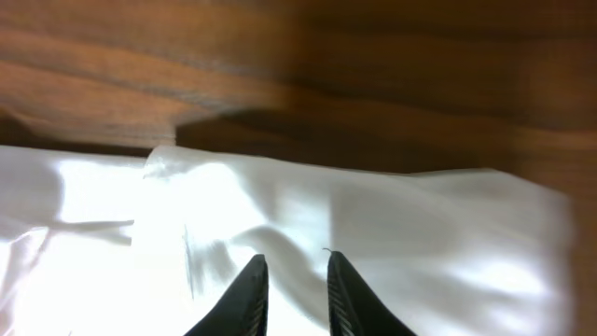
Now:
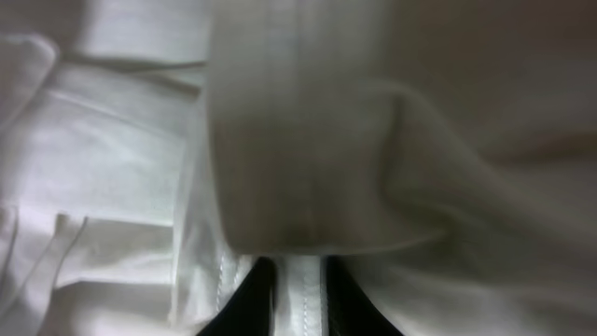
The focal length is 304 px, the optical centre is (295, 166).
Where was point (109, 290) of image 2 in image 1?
out of view
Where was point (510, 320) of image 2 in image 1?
out of view
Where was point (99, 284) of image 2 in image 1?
out of view
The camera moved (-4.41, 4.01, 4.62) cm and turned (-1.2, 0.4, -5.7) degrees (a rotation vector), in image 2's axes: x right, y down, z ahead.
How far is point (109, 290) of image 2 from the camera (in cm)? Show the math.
Match in image 1: out of view, so can't triangulate
Depth by eye ≈ 9.9 cm
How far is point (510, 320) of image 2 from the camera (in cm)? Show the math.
Match in image 1: out of view, so can't triangulate
Depth by eye ≈ 9.8 cm
